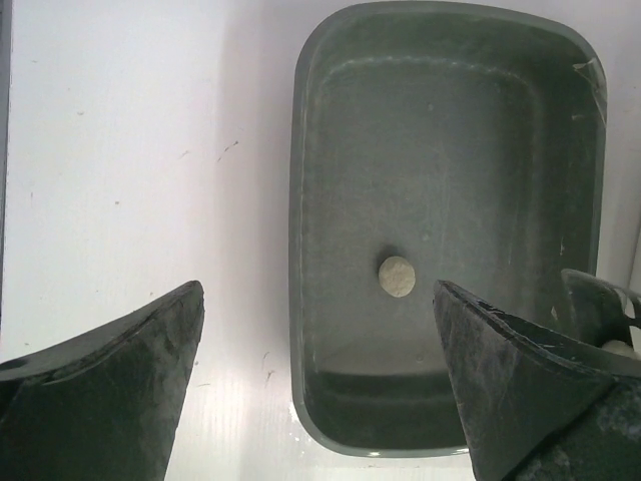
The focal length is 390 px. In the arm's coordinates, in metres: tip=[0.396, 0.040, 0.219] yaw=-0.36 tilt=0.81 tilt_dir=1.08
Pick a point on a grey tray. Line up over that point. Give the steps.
Grey tray: at (448, 137)
Where the gripper would land: (294, 253)
Offset right in the image ≈ 0.146 m
Offset up in the image ≈ 0.098 m
Image right, in the arm's axes = (cos(yaw), sin(yaw)) = (cos(-0.36), sin(-0.36)) = (0.936, -0.352)
Image up, in the arm's axes = (-sin(yaw), cos(yaw)) = (0.352, 0.936)
Move = offset right * image right + offset up * image up = 0.146 * (0.936, -0.352) + 0.098 * (0.352, 0.936) = (0.171, 0.040) m
Target = tip + move = (0.396, 0.040) + (0.171, 0.040) = (0.567, 0.080) m
Length of the move = sqrt(0.171^2 + 0.040^2) = 0.176 m
Lined up already (within 0.02 m)? 0.176 >= 0.02, so no
